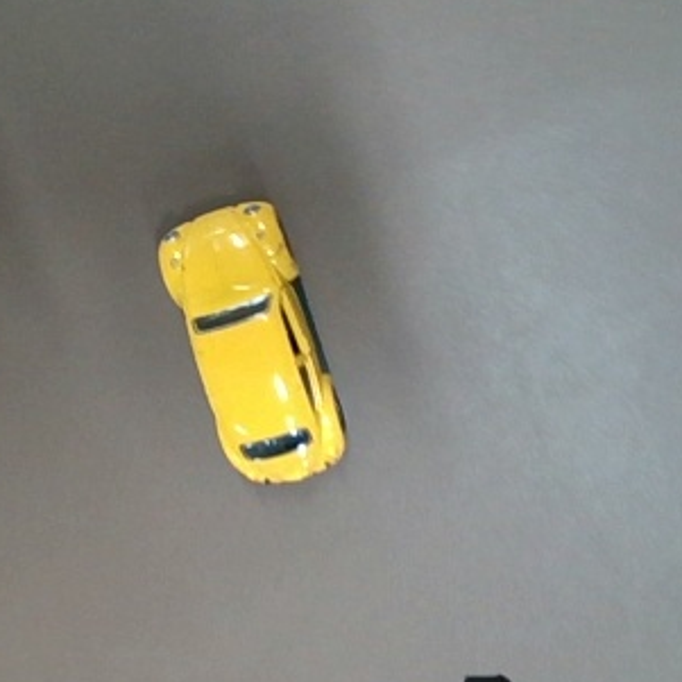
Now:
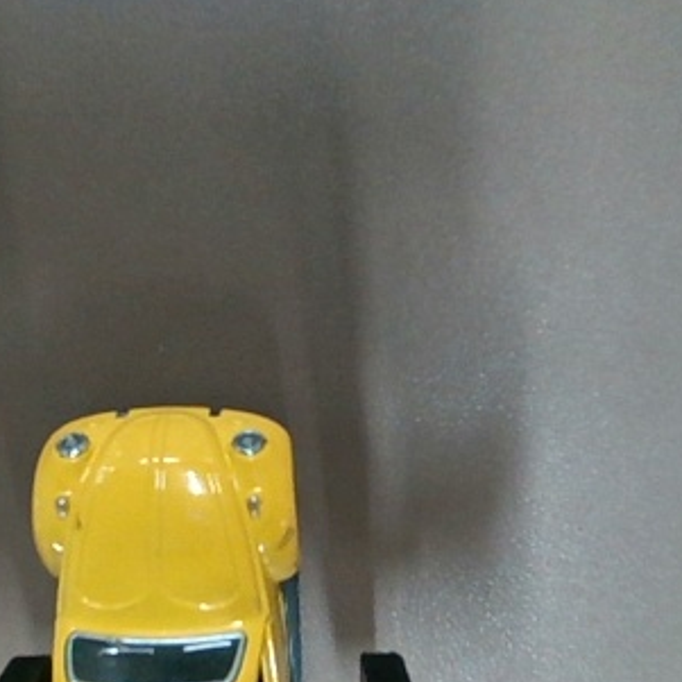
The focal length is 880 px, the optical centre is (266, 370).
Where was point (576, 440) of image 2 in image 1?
[422, 161]
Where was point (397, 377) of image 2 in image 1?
[324, 155]
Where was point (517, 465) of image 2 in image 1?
[396, 182]
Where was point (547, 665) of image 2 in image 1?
[442, 283]
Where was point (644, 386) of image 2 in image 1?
[447, 123]
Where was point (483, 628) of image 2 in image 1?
[404, 273]
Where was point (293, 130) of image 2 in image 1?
[239, 49]
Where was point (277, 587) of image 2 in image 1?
[283, 260]
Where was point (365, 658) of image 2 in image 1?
on the gripper
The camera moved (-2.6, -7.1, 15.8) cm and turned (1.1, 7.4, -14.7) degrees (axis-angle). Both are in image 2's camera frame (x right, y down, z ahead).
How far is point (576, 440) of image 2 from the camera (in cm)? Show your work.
In image 1: (422, 161)
Lens distortion: small
Without the rotation = (422, 161) rotated by (-1.1, -7.4, 14.7) degrees = (352, 213)
Disparity in y = 213 - 440 = -227 px
Pixels from centre = 213 - 370 = -157 px
Depth = (focal length * move down - pixels from centre * move ahead) / disparity = (880 * (-7.1) - (-157) * 15.8) / (-227) = (-6248 - (-2480.6)) / (-227) = -3767.4 / (-227) = 16.6 cm
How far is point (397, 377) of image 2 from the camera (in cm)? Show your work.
In image 1: (324, 155)
Lens distortion: small
Without the rotation = (324, 155) rotated by (-1.1, -7.4, 14.7) degrees = (262, 181)
Disparity in y = 181 - 377 = -196 px
Pixels from centre = 181 - 370 = -189 px
Depth = (focal length * move down - pixels from centre * move ahead) / disparity = (880 * (-7.1) - (-189) * 15.8) / (-196) = (-6248 - (-2986.2)) / (-196) = -3261.8 / (-196) = 16.6 cm
